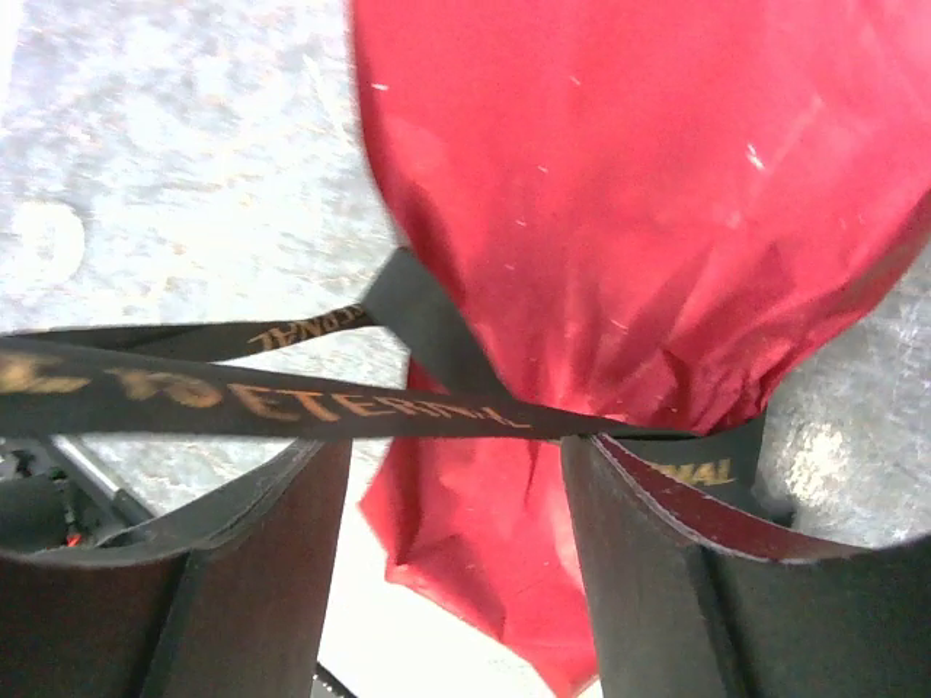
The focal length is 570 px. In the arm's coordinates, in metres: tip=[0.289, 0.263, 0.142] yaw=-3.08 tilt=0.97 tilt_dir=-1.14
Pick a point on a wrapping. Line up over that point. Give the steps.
Wrapping: pixel (661, 195)
Where the gripper would land: (571, 401)
Error right in the picture ≈ 0.039 m
Error up in the picture ≈ 0.081 m
Picture right, in the arm's axes = (cos(yaw), sin(yaw)) = (cos(-3.08), sin(-3.08)) = (-0.998, -0.062)
Picture up, in the arm's axes = (-sin(yaw), cos(yaw)) = (0.062, -0.998)
Move = error right * picture right + error up * picture up = 0.039 * (-0.998, -0.062) + 0.081 * (0.062, -0.998) = (-0.034, -0.083) m
New position = tip + move = (0.289, 0.263) + (-0.034, -0.083) = (0.255, 0.180) m
Length of the move = sqrt((-0.034)^2 + (-0.083)^2) = 0.090 m
Lined up before the move (within 0.02 m)? 0.090 >= 0.02, so no
